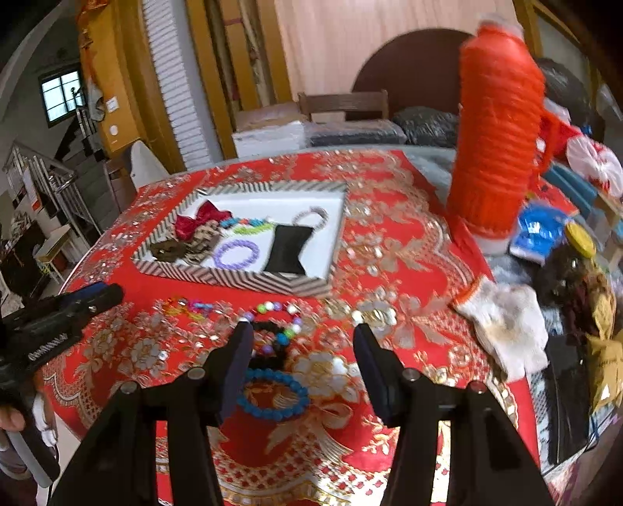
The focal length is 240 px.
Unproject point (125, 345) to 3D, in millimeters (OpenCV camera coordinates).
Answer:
(-240, 108, 249)

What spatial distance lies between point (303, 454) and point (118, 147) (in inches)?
65.85

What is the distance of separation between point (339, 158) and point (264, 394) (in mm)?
576

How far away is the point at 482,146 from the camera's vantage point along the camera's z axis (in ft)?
0.662

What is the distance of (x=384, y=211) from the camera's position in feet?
1.236

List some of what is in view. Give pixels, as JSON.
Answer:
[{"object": "blue bead bracelet", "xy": [273, 395]}, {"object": "multicolored bead bracelet", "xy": [278, 325]}, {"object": "black band", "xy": [269, 360]}]

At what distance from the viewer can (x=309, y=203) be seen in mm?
415

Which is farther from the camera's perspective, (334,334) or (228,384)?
(334,334)

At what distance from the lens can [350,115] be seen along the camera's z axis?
1.048 meters

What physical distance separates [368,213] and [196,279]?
0.286 meters

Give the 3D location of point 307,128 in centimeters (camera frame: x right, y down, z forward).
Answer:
(2.2, -46.6, 71.4)

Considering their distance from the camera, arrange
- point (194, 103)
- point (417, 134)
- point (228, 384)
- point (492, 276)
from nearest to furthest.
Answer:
1. point (228, 384)
2. point (492, 276)
3. point (417, 134)
4. point (194, 103)

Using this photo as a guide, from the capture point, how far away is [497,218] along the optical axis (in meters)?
0.238

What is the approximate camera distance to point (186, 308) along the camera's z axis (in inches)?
11.26

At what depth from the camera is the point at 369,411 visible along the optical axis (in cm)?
17.1

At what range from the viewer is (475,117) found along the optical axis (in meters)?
0.191

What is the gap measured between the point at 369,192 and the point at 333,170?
0.144 metres

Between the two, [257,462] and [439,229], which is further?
[439,229]
